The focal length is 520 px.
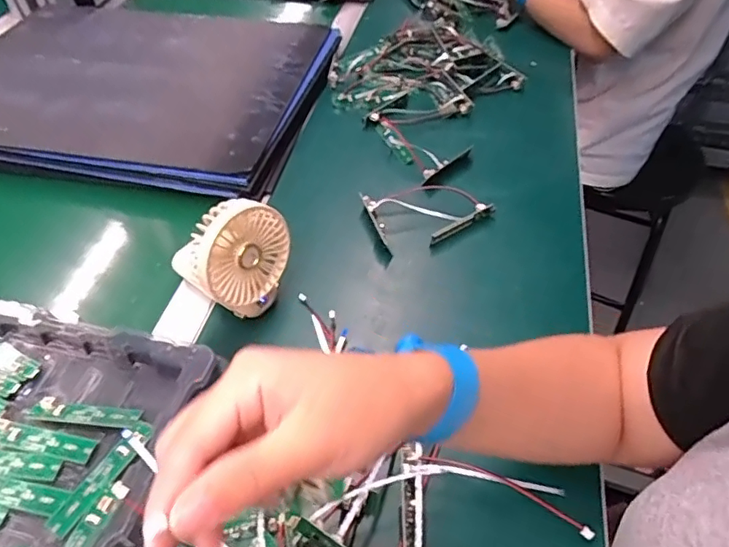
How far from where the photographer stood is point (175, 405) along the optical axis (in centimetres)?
37.8

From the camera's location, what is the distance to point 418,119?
69.4 cm

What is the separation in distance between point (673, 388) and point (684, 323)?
3.8cm

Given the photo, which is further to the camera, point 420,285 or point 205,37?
point 205,37

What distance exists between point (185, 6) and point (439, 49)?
1.826 ft

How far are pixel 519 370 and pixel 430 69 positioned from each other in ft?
1.748

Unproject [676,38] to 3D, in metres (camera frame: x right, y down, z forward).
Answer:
(0.476, -0.358, 0.797)

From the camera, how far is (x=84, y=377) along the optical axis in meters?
0.411

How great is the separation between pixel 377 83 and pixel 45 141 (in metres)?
0.414

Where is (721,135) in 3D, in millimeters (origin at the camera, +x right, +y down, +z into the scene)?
(1009, -391, 1479)

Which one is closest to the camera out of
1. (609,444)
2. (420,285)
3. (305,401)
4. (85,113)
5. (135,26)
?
(305,401)

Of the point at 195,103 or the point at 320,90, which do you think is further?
the point at 320,90

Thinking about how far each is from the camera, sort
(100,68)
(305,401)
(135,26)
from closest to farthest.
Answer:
(305,401), (100,68), (135,26)

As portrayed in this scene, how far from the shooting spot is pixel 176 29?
2.543ft

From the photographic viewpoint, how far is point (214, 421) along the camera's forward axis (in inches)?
7.73

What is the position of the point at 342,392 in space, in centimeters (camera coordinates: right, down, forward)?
(-0.9, 4.9, 21.3)

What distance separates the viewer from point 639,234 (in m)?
1.314

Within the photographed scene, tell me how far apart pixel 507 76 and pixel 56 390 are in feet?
2.162

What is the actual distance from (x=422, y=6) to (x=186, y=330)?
72.4 cm

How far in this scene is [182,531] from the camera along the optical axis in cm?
17.7

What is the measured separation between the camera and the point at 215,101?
0.641m

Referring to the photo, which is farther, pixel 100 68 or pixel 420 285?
pixel 100 68

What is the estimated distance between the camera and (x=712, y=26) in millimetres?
814
